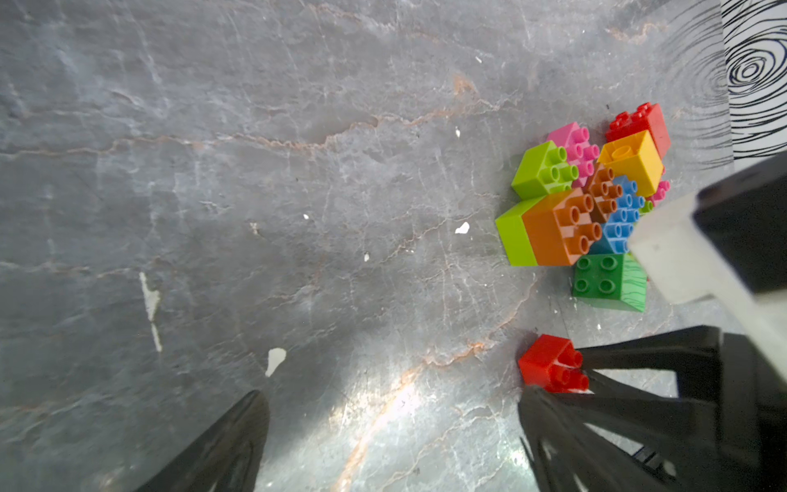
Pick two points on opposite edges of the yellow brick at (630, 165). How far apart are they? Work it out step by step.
Physical span ≈ 5.0 cm
Edges: (620, 139), (643, 196)
Span in pixels = √((643 - 620)² + (196 - 139)²) = 61 px
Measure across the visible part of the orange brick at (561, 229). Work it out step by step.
Physical span ≈ 3.8 cm
Edges: (529, 238), (592, 221)
Span in pixels = √((592 - 529)² + (238 - 221)²) = 65 px
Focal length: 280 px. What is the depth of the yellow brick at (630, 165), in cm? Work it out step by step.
Distance from the camera = focal length × physical span / span in pixels = 280 × 5.0 / 61 = 23.0 cm
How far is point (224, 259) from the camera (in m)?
0.10
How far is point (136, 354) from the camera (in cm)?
9.1
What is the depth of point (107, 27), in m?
0.09
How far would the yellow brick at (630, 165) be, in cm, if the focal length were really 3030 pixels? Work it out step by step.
Distance from the camera = focal length × physical span / span in pixels = 3030 × 5.0 / 61 = 248.4 cm
